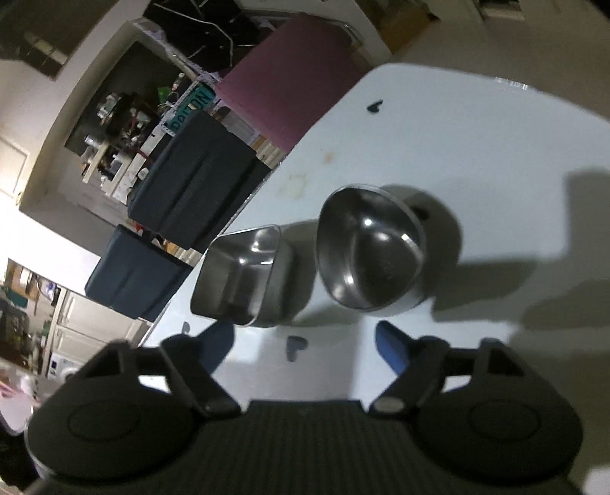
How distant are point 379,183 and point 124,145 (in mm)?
1909

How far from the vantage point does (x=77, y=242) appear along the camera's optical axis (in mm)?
1571

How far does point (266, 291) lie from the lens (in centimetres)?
23.7

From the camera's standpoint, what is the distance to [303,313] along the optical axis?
0.26 meters

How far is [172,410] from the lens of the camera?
50 mm

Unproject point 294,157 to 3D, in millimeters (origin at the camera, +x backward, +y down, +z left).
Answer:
(-387, -145, 14)

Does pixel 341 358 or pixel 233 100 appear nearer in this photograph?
pixel 341 358

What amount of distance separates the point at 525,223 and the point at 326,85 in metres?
1.67

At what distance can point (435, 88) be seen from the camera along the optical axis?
26.9 centimetres

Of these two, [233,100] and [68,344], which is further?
[68,344]

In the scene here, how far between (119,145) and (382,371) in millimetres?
2022

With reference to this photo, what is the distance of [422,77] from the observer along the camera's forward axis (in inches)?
11.38

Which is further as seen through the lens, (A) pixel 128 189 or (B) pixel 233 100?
(A) pixel 128 189

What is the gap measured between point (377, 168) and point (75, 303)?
2514mm

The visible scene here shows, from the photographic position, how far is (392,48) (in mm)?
1658

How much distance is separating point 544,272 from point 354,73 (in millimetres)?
1834

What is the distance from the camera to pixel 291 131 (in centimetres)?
153.8

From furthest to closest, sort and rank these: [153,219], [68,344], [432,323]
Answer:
[68,344]
[153,219]
[432,323]

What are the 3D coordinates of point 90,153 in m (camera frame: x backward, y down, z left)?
(-1.414, -0.715, 1.437)

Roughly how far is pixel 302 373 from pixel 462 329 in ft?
0.46

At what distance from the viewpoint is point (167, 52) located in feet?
4.17

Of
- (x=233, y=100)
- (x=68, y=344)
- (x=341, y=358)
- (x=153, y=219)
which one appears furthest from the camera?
(x=68, y=344)

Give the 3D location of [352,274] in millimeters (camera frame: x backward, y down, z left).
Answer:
(-224, 12, -39)
